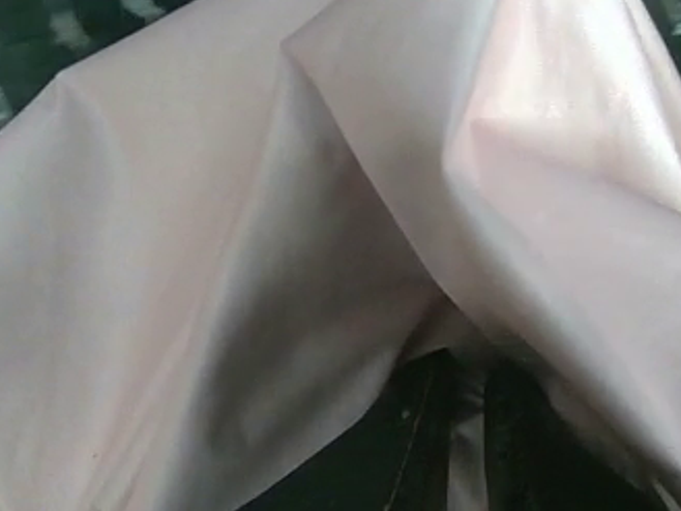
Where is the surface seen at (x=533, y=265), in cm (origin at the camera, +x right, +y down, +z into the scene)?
(2.5, 0.1, 11.5)

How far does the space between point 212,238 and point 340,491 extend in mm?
57

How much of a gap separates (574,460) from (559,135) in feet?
0.161

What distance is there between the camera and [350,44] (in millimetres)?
120

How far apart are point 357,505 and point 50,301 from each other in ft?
0.237

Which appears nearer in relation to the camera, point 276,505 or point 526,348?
point 276,505

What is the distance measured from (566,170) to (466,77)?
0.019 metres

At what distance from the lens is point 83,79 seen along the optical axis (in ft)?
0.420

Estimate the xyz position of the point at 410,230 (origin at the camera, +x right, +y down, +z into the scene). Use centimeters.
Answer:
(1.0, -0.3, 12.5)

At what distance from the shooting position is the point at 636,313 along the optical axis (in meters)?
0.113

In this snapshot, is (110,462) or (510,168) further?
(110,462)

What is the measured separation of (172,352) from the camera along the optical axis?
0.454ft

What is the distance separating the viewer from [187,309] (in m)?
0.137

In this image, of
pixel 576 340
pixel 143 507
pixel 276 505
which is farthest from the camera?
pixel 143 507

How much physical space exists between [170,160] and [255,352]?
1.18 inches

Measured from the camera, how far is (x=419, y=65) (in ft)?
0.381

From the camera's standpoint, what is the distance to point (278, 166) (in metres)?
0.128

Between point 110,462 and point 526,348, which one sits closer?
point 526,348

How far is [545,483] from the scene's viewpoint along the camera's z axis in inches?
3.36

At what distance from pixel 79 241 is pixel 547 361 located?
0.227 feet

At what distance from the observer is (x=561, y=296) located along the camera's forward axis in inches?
4.51

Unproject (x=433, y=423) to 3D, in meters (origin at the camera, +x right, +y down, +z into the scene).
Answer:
(0.013, 0.022, 0.117)

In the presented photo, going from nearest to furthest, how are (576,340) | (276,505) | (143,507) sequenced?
(276,505)
(576,340)
(143,507)
